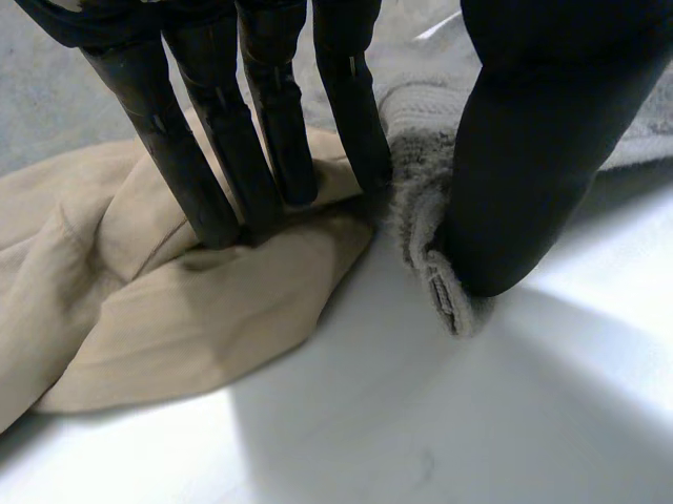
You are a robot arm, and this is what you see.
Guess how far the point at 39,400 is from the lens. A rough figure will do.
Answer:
15cm.
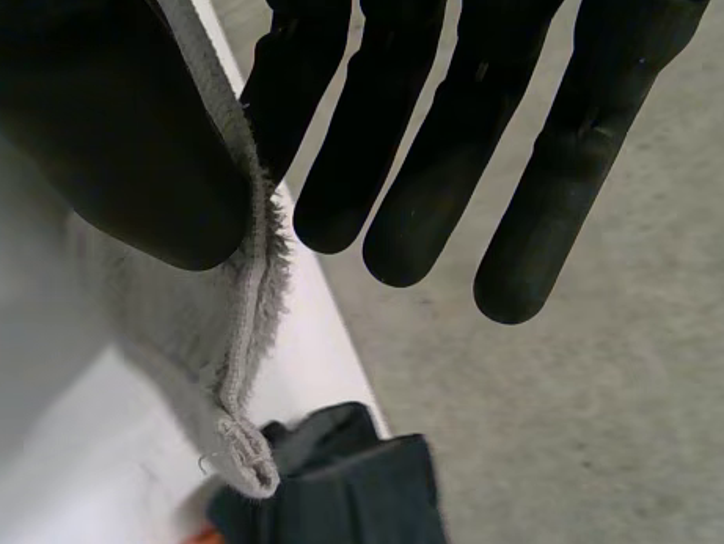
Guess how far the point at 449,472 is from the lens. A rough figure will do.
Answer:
75cm.
